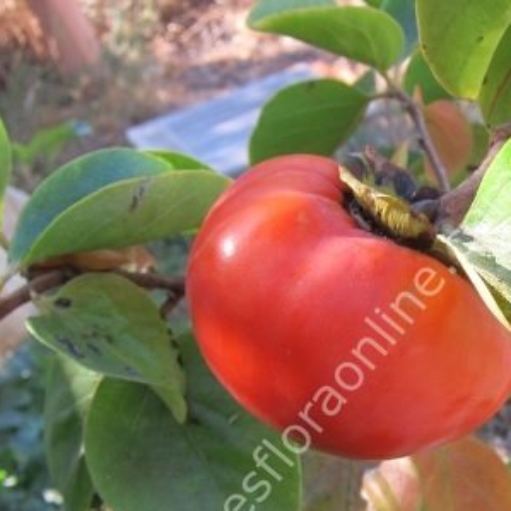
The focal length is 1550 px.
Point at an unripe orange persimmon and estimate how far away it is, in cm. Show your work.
Position in the image: (340, 320)
Edge pixels: (204, 224), (481, 422)
Span in pixels = √((481 - 204)² + (422 - 224)²) = 340 px
True span ≈ 7.5 cm
Distance = focal length · true span / span in pixels = 1550 · 7.5 / 340 = 34.2 cm
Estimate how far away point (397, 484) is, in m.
0.484
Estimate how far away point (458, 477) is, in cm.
54.0
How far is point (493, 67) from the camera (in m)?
0.384
